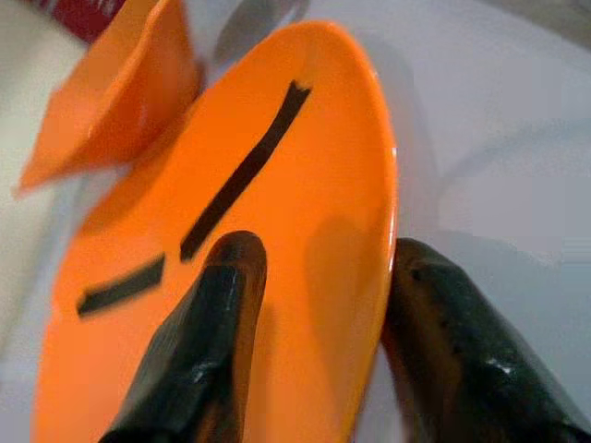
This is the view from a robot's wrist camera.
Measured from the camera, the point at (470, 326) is sixty-three millimetres away.
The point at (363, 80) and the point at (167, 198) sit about one hundred forty-five millimetres from each other.
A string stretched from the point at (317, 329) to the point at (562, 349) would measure fifty-seven millimetres.
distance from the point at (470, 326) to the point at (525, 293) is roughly twenty-four millimetres
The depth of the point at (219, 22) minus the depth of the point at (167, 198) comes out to sixty-eight millimetres.
